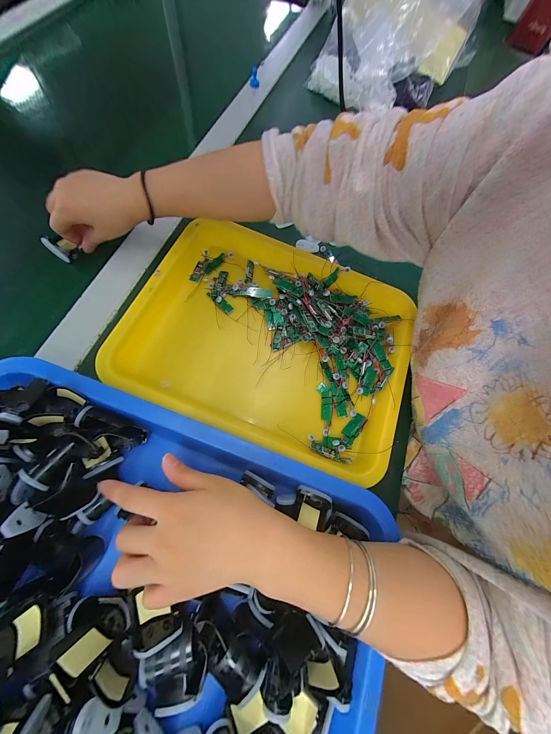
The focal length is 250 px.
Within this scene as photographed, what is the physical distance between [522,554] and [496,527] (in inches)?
0.77

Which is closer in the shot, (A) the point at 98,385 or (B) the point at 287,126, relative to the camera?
(A) the point at 98,385

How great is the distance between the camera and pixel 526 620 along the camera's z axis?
15.7 centimetres

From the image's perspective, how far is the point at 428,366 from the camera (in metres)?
0.241

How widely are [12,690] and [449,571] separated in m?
0.336

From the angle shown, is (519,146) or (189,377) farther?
(189,377)

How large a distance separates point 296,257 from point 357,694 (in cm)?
43.9

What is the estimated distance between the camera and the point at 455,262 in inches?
8.26

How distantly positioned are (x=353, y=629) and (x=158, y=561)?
0.478 ft

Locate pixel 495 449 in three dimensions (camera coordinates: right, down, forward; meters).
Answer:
(0.172, 0.064, 0.193)

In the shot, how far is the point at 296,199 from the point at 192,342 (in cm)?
19.4

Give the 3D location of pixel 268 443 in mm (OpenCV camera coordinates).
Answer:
(-7, 78, 252)

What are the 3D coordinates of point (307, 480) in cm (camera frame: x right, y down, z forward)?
(3.2, 11.1, 24.2)

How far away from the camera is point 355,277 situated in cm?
33.3

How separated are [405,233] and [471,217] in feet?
0.177

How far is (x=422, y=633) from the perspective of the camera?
0.177 meters

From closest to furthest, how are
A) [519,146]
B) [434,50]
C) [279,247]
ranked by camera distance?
1. [519,146]
2. [279,247]
3. [434,50]

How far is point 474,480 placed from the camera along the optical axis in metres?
0.208

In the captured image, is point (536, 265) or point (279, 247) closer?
point (536, 265)

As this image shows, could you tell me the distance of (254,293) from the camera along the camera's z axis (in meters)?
0.337

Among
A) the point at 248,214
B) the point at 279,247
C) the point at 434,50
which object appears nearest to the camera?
the point at 248,214

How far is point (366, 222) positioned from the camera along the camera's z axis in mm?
221

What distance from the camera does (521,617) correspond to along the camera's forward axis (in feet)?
0.519
